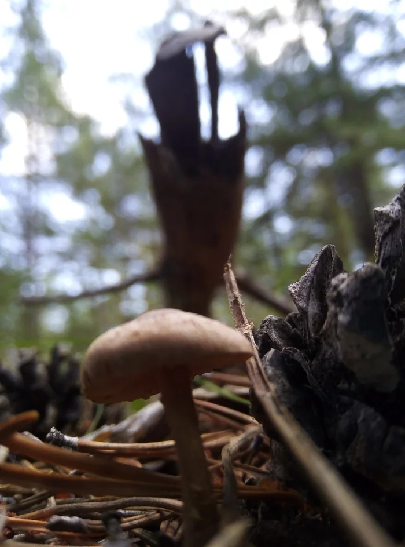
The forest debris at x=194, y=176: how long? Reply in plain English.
Roughly 338 mm at its longest.

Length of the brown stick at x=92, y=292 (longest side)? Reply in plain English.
It's 192 mm long.

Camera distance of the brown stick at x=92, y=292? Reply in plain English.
Estimated at 787 mm.

